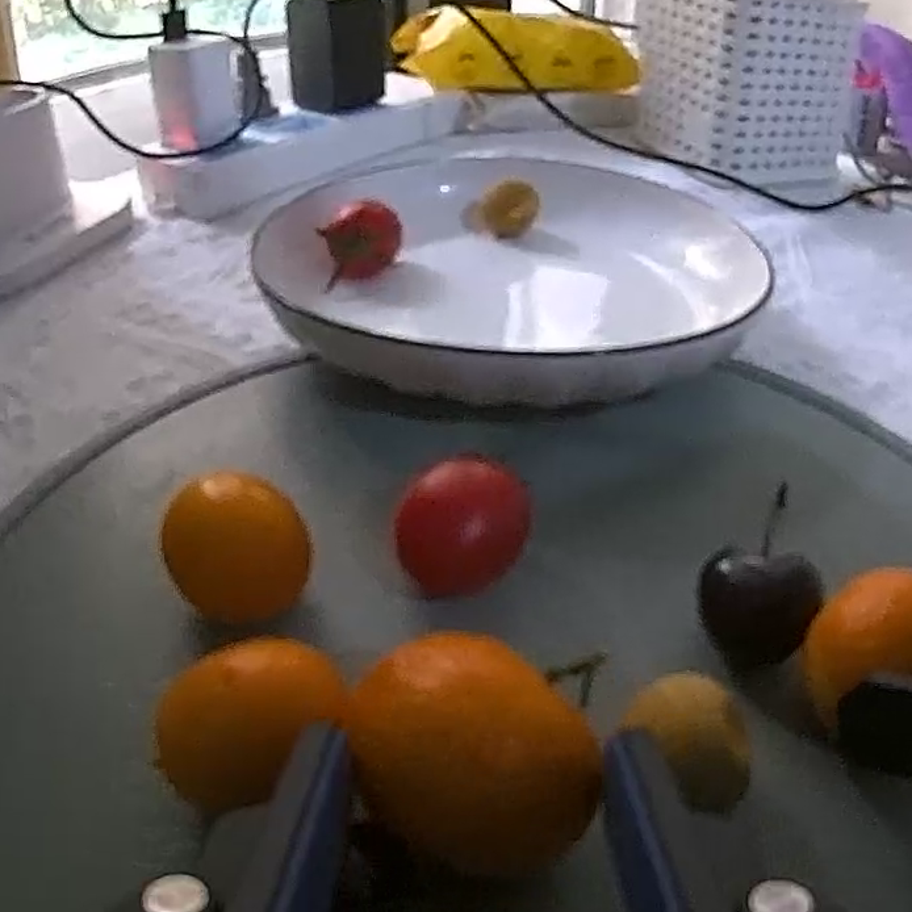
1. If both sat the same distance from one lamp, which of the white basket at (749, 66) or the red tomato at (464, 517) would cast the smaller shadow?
The red tomato
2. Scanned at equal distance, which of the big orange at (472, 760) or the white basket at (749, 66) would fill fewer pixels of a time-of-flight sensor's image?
The big orange
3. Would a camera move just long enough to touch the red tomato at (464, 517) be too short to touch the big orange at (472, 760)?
No
